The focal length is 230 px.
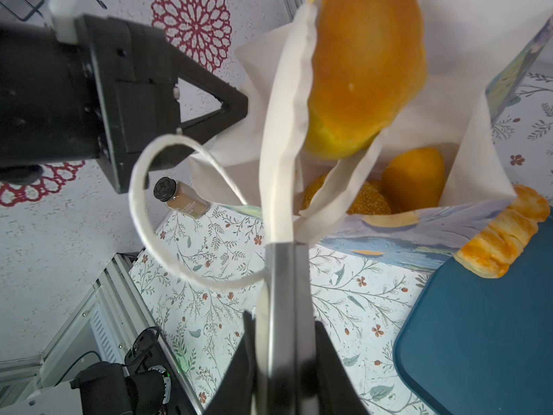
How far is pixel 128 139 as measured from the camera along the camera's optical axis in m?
0.102

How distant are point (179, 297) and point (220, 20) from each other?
1.810 ft

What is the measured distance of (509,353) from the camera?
251mm

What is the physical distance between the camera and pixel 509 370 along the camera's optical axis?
24.8 centimetres

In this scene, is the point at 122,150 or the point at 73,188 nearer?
the point at 122,150

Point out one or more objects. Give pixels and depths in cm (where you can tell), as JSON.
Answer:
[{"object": "tray", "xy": [496, 341], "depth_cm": 25.9}, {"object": "bag", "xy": [406, 233]}, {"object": "loaf", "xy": [363, 72], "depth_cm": 8.4}]

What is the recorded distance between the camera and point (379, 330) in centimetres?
31.6

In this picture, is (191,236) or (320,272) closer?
(320,272)

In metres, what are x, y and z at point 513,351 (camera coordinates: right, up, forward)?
(0.268, -0.152, 0.251)

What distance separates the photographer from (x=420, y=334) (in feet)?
0.958

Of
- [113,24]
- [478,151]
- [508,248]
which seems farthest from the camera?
[508,248]

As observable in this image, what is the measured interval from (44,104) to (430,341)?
1.303 ft

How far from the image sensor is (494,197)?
100 millimetres

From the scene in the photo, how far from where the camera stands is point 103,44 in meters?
0.088

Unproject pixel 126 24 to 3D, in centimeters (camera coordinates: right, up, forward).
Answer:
(-5.8, 6.7, 9.2)

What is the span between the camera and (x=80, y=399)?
283 millimetres

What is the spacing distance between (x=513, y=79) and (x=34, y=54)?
0.233 m

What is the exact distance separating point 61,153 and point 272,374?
12.5 centimetres
